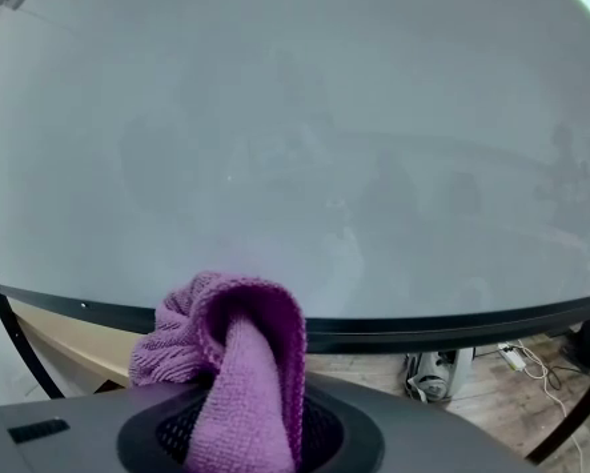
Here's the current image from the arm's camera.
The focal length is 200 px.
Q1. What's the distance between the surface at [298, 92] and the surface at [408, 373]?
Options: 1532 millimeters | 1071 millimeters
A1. 1071 millimeters

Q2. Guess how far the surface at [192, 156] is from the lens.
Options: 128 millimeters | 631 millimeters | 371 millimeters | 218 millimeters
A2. 218 millimeters

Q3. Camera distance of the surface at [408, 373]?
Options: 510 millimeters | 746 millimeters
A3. 746 millimeters

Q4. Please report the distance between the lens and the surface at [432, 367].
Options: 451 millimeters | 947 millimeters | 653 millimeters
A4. 653 millimeters

